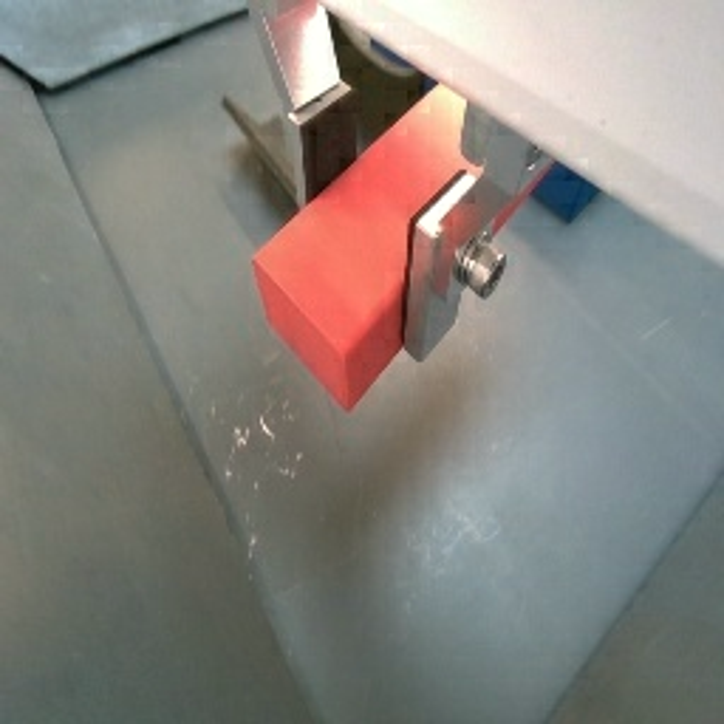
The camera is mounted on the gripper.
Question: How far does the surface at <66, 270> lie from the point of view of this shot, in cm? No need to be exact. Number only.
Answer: 27

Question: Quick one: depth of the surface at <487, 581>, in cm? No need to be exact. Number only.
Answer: 23

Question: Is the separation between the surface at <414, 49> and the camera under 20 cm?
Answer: yep

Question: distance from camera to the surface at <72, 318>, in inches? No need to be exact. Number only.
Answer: 10

